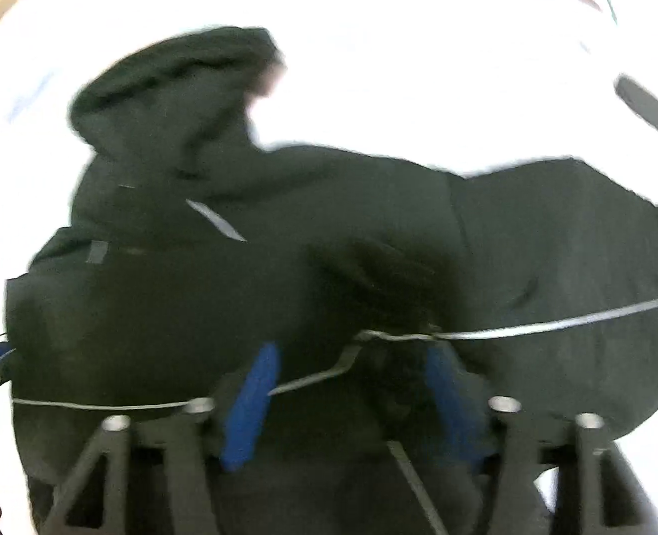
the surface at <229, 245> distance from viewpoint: 0.220 meters.
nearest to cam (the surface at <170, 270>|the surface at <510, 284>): The surface at <510, 284>.
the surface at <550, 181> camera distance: 0.195 meters.
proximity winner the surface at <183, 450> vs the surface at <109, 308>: The surface at <183, 450>.
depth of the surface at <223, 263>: 0.217 meters.
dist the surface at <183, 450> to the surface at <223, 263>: 0.164 meters.
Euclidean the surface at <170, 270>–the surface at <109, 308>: 0.073 meters.
